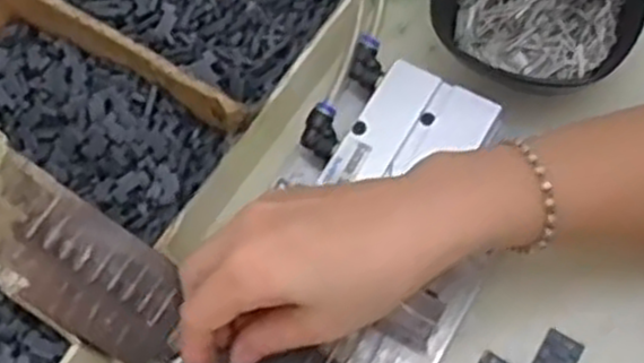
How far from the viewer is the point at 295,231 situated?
351 mm

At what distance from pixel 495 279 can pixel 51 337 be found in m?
0.207

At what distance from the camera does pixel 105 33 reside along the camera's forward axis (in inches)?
17.15

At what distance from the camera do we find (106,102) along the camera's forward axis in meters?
0.453

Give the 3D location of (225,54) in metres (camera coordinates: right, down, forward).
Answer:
(-0.051, -0.068, 0.471)

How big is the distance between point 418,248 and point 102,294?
5.85 inches

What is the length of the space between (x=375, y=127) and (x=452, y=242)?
107 millimetres

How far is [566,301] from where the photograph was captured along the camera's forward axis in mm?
417

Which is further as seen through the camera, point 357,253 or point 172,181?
point 172,181

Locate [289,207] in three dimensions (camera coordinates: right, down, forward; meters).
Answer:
(-0.013, 0.010, 0.360)

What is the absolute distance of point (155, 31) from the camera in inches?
19.16

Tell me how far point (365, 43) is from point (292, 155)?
0.232ft

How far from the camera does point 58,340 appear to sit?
41.0 centimetres

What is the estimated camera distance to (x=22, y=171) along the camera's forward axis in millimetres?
392

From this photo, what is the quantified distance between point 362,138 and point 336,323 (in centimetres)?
11.2

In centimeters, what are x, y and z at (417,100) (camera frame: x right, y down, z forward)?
(4.9, -4.1, 44.1)

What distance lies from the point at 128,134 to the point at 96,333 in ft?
0.330

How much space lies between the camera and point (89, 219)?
1.321 feet

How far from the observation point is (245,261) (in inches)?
13.66
